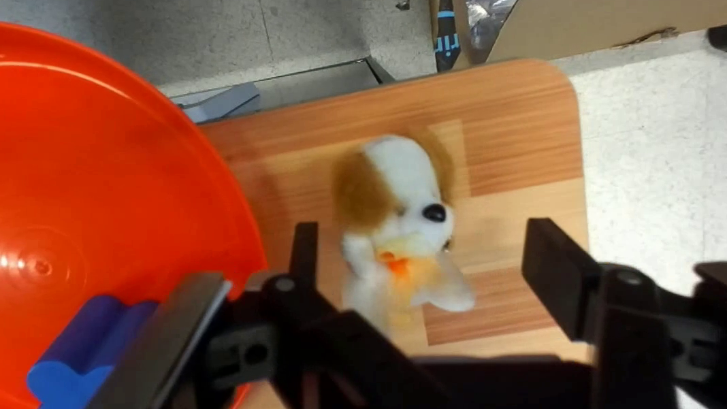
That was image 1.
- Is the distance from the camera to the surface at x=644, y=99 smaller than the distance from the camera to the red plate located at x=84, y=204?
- no
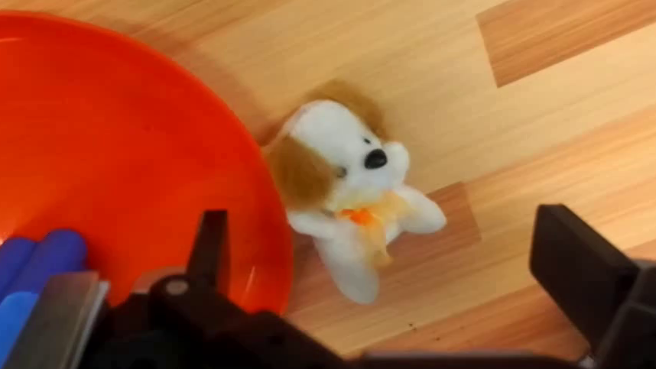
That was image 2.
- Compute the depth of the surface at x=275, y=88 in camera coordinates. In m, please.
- Around 0.216 m.
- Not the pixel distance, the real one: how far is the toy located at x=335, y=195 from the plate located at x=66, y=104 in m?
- Close to 0.108 m.
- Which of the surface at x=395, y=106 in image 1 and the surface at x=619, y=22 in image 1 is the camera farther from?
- I'd go with the surface at x=619, y=22 in image 1.
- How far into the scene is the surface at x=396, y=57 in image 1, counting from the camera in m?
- About 0.738 m from the camera.
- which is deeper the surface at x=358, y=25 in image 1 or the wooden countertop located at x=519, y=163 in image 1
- The surface at x=358, y=25 in image 1 is deeper.
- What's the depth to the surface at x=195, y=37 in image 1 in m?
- Estimated at 0.731 m.
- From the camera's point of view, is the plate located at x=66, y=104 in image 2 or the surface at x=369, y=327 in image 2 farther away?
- I'd go with the surface at x=369, y=327 in image 2.
